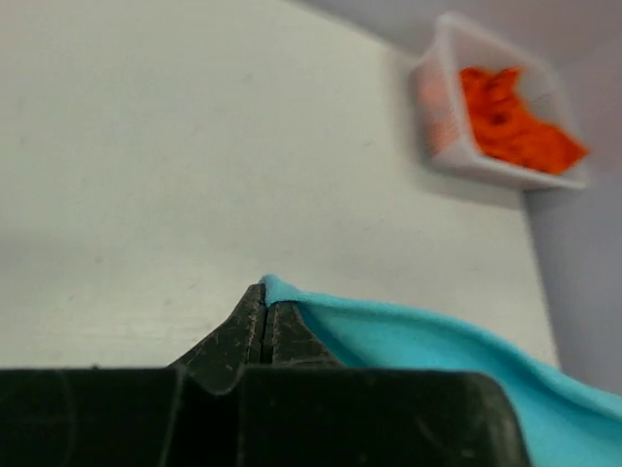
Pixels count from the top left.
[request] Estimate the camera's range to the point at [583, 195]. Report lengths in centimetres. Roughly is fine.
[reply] 82
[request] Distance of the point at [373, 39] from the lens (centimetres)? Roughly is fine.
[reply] 76
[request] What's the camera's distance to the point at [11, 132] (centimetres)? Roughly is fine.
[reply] 40
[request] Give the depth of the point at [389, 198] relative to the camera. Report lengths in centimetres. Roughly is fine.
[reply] 66
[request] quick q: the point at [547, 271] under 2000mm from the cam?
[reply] yes
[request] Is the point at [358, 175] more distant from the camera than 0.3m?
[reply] yes
